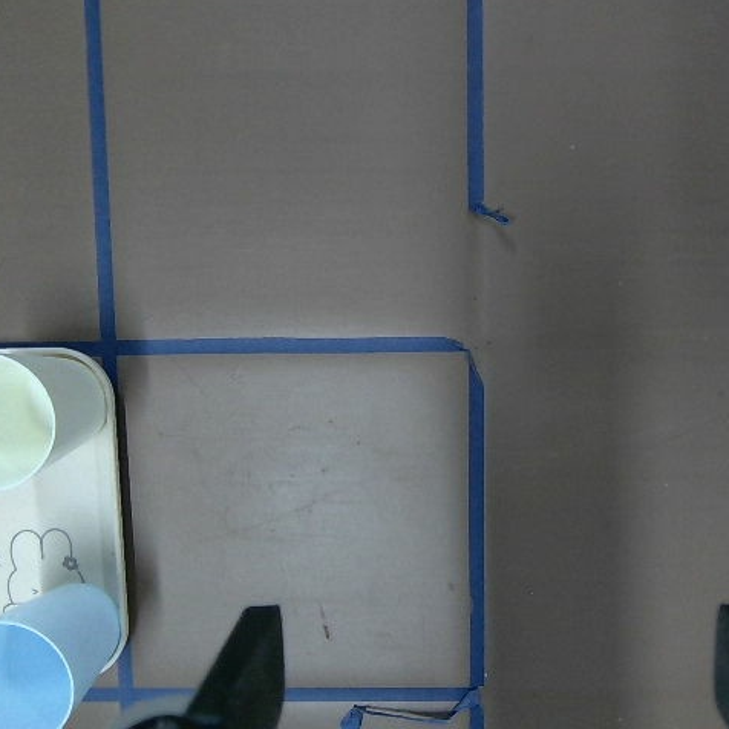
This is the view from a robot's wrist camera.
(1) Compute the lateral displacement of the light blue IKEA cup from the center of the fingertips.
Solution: Approximately 0.257 m left.
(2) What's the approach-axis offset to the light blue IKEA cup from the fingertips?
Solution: The light blue IKEA cup is 0.235 m ahead.
